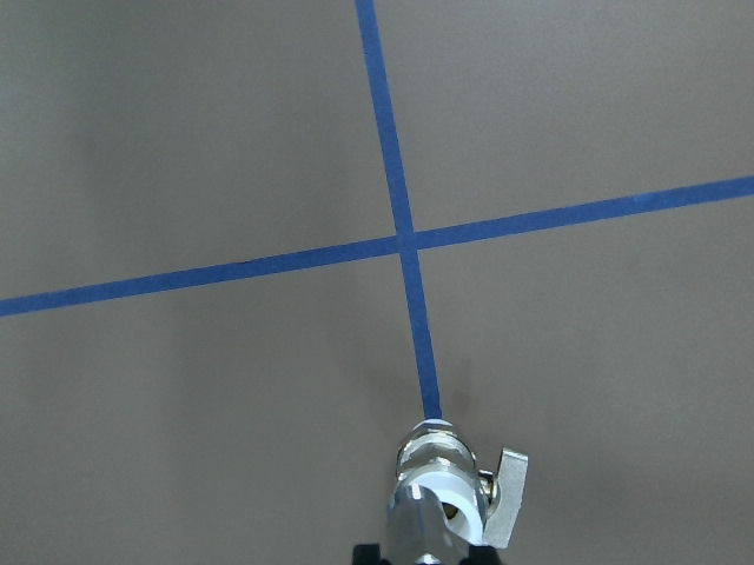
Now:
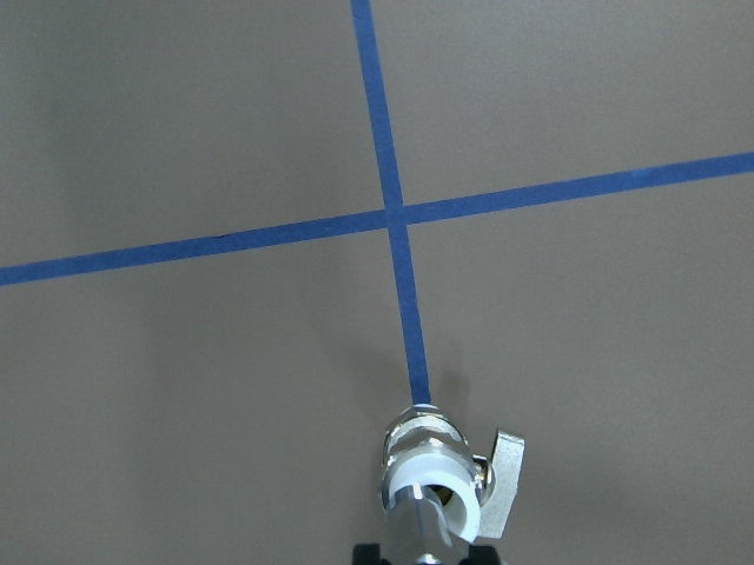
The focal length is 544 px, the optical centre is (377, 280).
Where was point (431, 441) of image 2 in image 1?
[439, 460]
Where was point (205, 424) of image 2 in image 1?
[232, 437]
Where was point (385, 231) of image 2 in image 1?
[397, 256]
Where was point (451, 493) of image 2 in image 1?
[456, 510]
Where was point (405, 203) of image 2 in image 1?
[416, 229]
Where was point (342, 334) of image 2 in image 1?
[357, 354]
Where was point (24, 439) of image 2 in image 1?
[67, 450]
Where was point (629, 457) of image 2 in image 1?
[633, 470]
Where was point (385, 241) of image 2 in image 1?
[397, 266]
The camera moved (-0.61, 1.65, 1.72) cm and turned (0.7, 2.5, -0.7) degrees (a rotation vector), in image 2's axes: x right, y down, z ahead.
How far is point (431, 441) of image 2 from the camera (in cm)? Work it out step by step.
Match in image 1: (439, 460)
Lens distortion: small
Without the rotation = (439, 460) rotated by (-0.7, -2.5, 0.7) degrees = (413, 467)
Disparity in y = 467 - 441 = 26 px
Pixels from centre = 467 - 280 = 187 px
Depth = (focal length · move down - pixels from centre · move ahead) / disparity = (544 · 1.65 - 187 · 1.72) / 26 = (897.6 - 321.64) / 26 = 575.96 / 26 = 22.2 cm
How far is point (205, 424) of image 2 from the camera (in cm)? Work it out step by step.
Match in image 1: (232, 437)
Lens distortion: small
Without the rotation = (232, 437) rotated by (-0.7, -2.5, 0.7) degrees = (204, 444)
Disparity in y = 444 - 424 = 20 px
Pixels from centre = 444 - 280 = 164 px
Depth = (focal length · move down - pixels from centre · move ahead) / disparity = (544 · 1.65 - 164 · 1.72) / 20 = (897.6 - 282.08) / 20 = 615.52 / 20 = 30.8 cm
